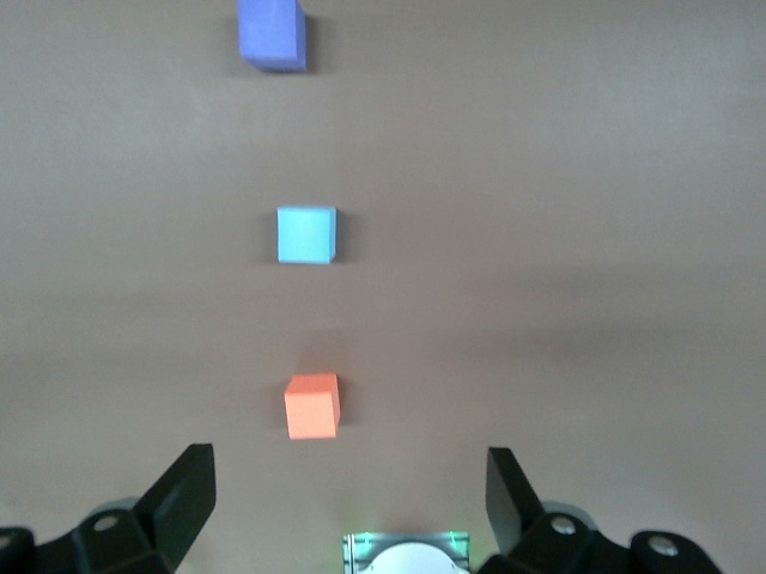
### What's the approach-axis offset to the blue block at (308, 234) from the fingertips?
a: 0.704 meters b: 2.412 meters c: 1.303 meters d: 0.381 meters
d: 0.381 meters

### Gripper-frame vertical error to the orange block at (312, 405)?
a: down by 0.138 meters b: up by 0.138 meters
a: down by 0.138 meters

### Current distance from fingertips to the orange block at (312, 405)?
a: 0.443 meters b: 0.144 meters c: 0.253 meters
a: 0.443 meters

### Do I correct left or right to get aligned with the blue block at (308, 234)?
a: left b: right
a: left

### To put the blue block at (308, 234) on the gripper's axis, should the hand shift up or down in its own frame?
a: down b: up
b: up

